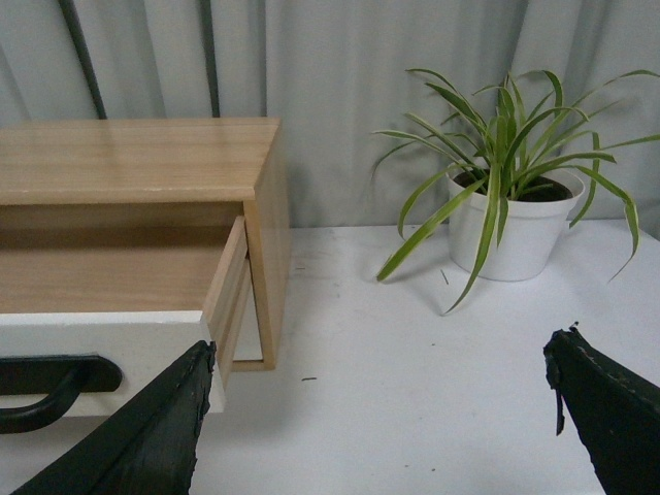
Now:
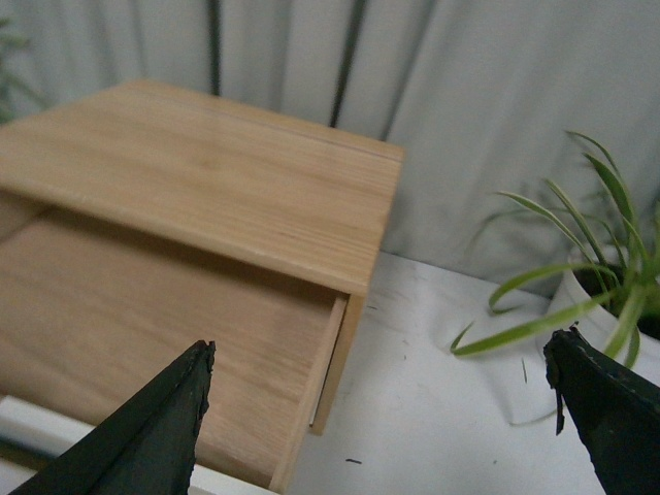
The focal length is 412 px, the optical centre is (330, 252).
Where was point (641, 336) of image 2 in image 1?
[509, 203]
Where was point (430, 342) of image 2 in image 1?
[358, 279]
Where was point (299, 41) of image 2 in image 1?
[163, 52]
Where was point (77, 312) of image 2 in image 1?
[6, 301]
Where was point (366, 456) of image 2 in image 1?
[319, 372]
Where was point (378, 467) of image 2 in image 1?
[333, 377]
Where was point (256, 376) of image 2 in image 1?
[185, 300]
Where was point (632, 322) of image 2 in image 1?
[497, 193]
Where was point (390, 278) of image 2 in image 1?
[312, 244]
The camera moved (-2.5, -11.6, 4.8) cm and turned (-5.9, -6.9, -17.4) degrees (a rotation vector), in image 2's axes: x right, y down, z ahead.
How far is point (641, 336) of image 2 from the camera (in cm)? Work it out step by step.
Match in image 1: (509, 203)
Lens distortion: small
With the camera's turn undone = (509, 203) rotated by (5.9, 6.9, 17.4) degrees = (587, 224)
Parallax in y = 224 − 336 = -112 px
Pixels from centre = 224 − 252 = -28 px
Depth = (focal length × move down − pixels from centre × move ahead) ÷ parallax = (412 × (-11.6) − (-28) × 4.8) ÷ (-112) = (-4779.2 − (-134.4)) ÷ (-112) = -4644.8 ÷ (-112) = 41.5 cm
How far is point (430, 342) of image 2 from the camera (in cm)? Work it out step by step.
Match in image 1: (358, 279)
Lens distortion: small
With the camera's turn undone = (358, 279) rotated by (5.9, 6.9, 17.4) degrees = (405, 252)
Parallax in y = 252 − 342 = -90 px
Pixels from centre = 252 − 252 = 0 px
Depth = (focal length × move down − pixels from centre × move ahead) ÷ parallax = (412 × (-11.6) − 0 × 4.8) ÷ (-90) = (-4779.2 − 0) ÷ (-90) = -4779.2 ÷ (-90) = 53.1 cm
